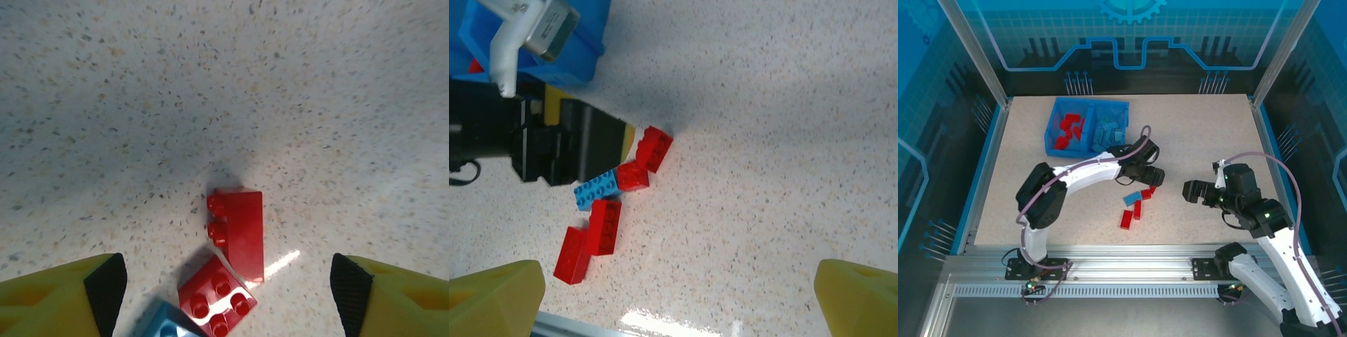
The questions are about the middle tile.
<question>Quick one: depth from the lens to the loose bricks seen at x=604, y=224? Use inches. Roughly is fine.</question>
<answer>13 in</answer>
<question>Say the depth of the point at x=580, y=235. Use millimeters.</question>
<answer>335 mm</answer>
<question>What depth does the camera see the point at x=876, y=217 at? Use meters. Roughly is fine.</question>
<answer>0.24 m</answer>
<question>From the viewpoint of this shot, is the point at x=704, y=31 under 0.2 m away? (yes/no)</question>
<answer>No</answer>
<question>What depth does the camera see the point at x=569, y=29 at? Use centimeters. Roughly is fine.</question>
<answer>20 cm</answer>
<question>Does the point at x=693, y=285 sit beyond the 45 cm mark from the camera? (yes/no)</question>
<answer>No</answer>
